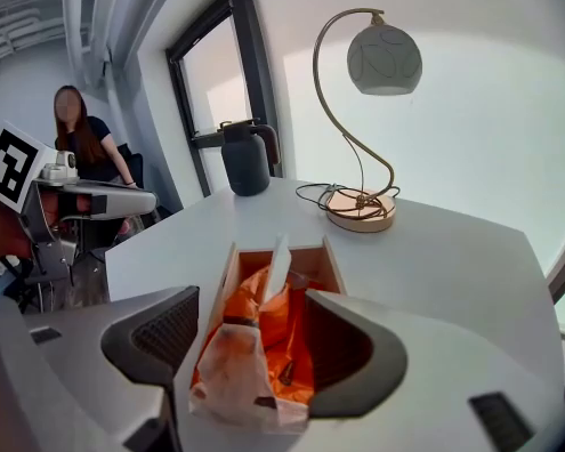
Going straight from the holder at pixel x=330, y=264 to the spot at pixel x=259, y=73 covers 90.3 centimetres.
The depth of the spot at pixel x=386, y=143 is 63.5 centimetres.
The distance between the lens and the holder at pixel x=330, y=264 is 19.0 centimetres.
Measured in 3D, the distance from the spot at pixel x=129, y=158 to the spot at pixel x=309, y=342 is 197.5 centimetres.
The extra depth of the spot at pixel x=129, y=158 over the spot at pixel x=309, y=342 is 106.5 centimetres.
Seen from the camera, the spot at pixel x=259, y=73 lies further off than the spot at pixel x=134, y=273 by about 36.3 centimetres.
